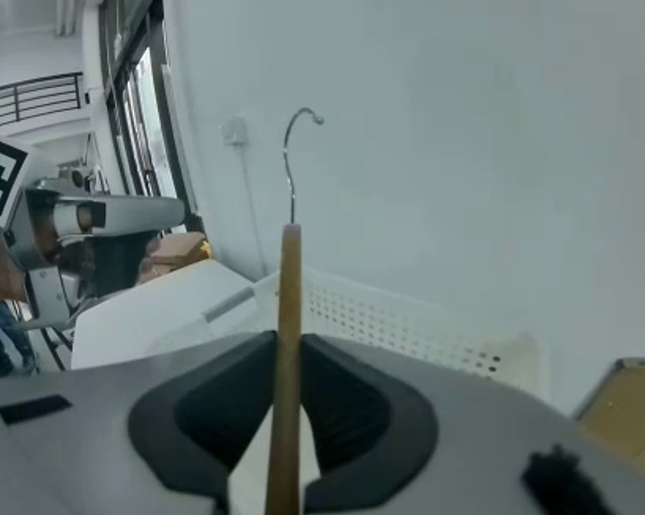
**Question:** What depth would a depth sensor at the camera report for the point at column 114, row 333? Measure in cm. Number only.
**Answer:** 54.9

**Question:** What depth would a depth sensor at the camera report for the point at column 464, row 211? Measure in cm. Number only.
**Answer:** 41.0

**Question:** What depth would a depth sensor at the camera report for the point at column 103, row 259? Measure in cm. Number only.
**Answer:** 17.1

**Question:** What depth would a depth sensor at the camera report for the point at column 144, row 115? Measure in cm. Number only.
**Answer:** 159.4

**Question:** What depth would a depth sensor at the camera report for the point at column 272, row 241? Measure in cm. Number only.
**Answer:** 77.5

